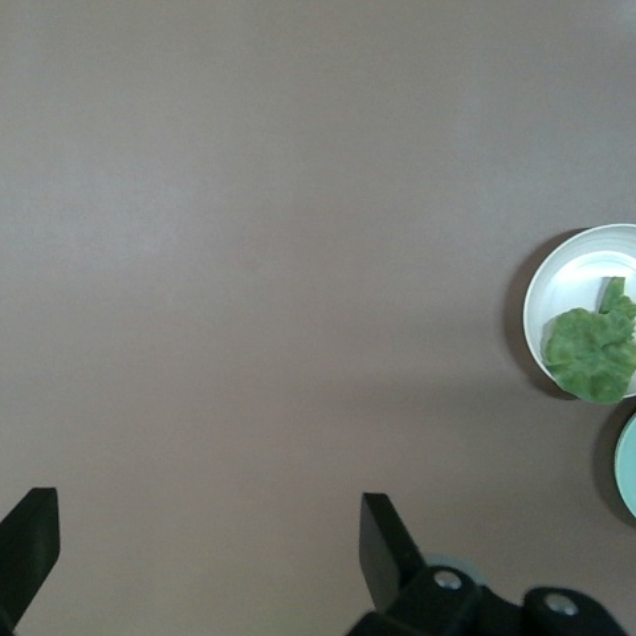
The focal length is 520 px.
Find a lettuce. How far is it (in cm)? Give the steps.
Position in the image: (592, 354)
Edge pixels: (556, 380), (633, 326)
Size in the image = √((633 − 556)² + (380 − 326)²) = 94 px
Real size ≈ 10.1 cm
Distance from the camera = focal length × real size ÷ size in the image = 520 × 10.1 ÷ 94 = 55.9 cm
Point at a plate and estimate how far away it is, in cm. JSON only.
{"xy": [626, 251], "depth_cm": 57.6}
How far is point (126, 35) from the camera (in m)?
0.60
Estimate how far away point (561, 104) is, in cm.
57.3
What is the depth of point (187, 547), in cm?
66.2
